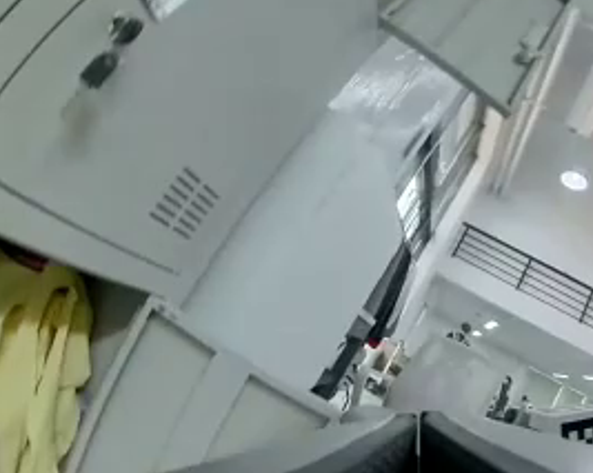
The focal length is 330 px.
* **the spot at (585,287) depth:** 4.168 m
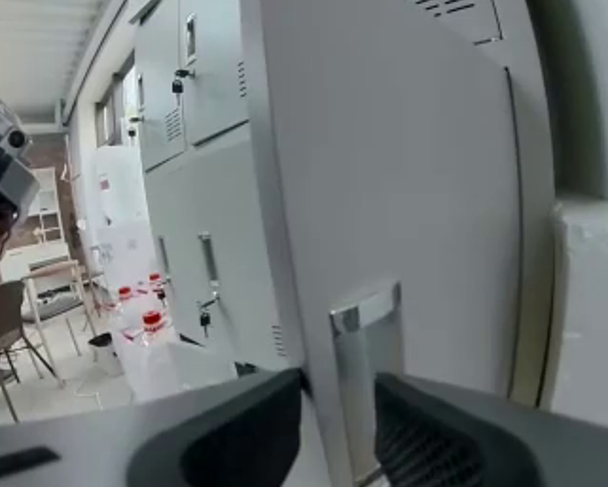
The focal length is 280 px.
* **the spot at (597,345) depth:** 0.144 m
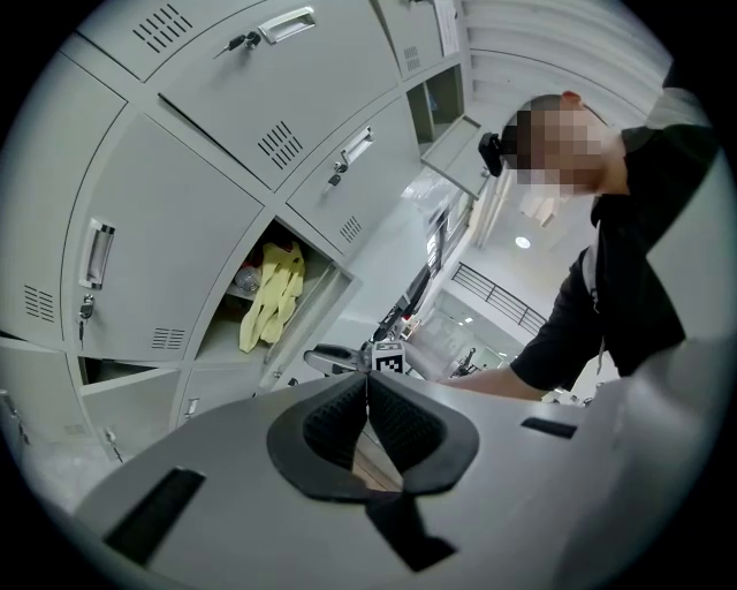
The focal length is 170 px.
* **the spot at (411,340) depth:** 1.568 m
